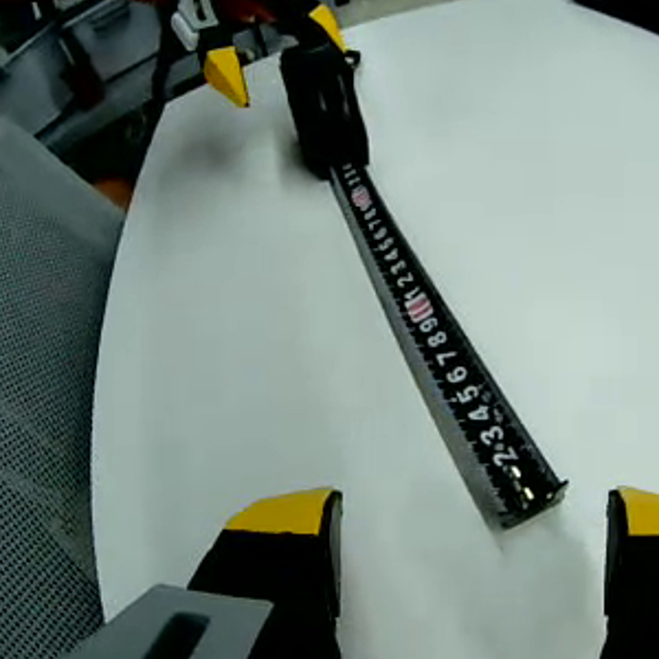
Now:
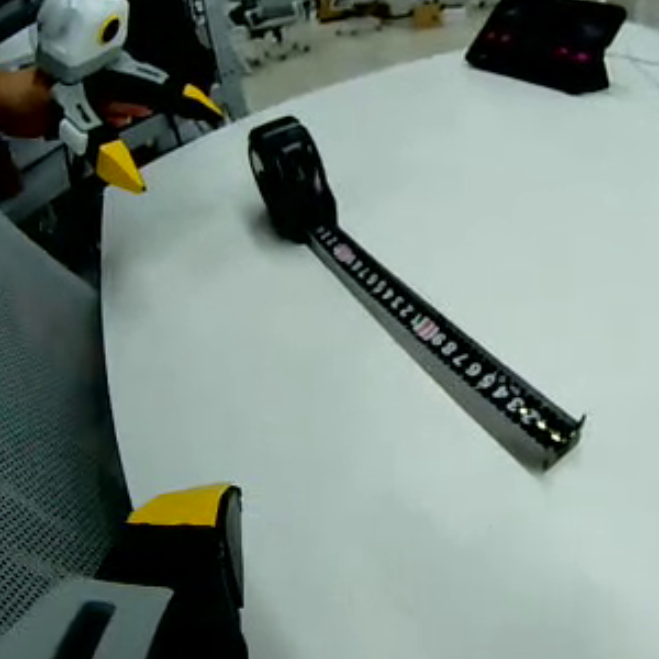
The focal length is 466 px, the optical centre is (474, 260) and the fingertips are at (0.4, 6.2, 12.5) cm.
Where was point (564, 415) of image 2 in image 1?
[546, 469]
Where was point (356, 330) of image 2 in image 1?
[352, 294]
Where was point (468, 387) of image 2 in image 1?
[442, 398]
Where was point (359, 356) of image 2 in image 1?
[345, 327]
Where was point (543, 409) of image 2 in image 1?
[524, 452]
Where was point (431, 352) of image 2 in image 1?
[415, 340]
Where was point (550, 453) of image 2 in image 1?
[513, 514]
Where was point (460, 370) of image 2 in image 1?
[441, 371]
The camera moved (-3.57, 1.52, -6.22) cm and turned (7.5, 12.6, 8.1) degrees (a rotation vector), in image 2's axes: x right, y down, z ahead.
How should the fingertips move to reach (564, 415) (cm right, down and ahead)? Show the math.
Match in image 1: (546, 469)
Lens distortion: significant, but it mostly cancels in the depth
Without the rotation = (546, 469) rotated by (-7.5, -12.6, -8.1) degrees = (479, 537)
Disparity in y = 537 - 415 = 122 px
Pixels from centre = 537 - 260 = 277 px
Depth = (focal length * move down - pixels from centre * move ahead) / disparity = (466 * 1.52 - 277 * (-6.22)) / 122 = (708.32 - (-1722.94)) / 122 = 2431.26 / 122 = 19.9 cm
Right of the camera ≈ 4.0 cm
Down from the camera ≈ 7.0 cm
Offset = (right, down, depth) - fingertips = (4.0, 7.0, 19.9) - (0.4, 6.2, 12.5) = (3.6, 0.8, 7.4) cm
Between the fingers? no
